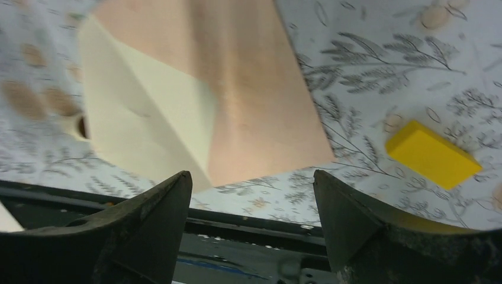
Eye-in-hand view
How far apart sideways are the gripper tips and the yellow block, and in what direction?
0.102 meters right.

How far ahead along the tool axis is the yellow block from the TCP?
About 0.018 meters.

